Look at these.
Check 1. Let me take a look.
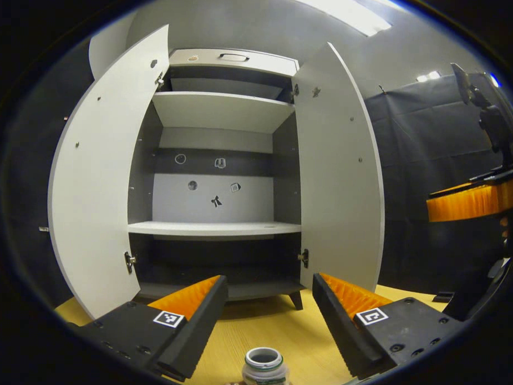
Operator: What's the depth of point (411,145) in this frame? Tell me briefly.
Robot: The camera is 724 mm from point (411,145).
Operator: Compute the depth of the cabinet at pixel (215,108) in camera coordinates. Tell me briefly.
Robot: It's roughly 546 mm from the lens.
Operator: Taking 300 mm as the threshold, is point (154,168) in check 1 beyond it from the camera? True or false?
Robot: True.
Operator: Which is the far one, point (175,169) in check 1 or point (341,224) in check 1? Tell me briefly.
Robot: I think point (175,169) in check 1.
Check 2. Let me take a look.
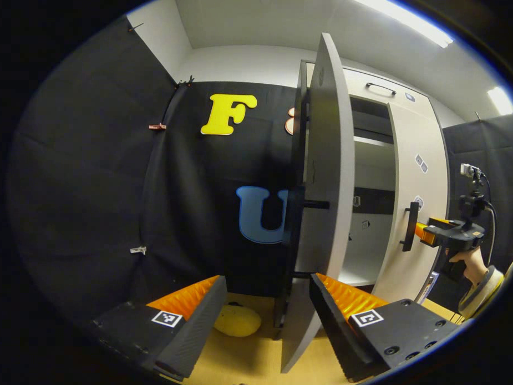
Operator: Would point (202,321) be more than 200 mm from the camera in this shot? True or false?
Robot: False.
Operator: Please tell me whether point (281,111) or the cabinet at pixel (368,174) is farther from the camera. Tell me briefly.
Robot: Point (281,111), it's more distant.
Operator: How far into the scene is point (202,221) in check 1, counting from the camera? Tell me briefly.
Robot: Close to 657 mm.
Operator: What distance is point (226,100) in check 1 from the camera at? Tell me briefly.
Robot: About 506 mm.
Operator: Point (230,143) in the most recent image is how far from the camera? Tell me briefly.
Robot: Somewhere near 874 mm.
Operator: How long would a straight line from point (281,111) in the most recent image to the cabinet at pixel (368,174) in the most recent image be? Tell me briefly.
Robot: I get 605 mm.
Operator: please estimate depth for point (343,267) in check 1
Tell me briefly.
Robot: 296 mm or so.
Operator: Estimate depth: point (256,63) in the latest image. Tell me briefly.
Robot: The depth is 939 mm.
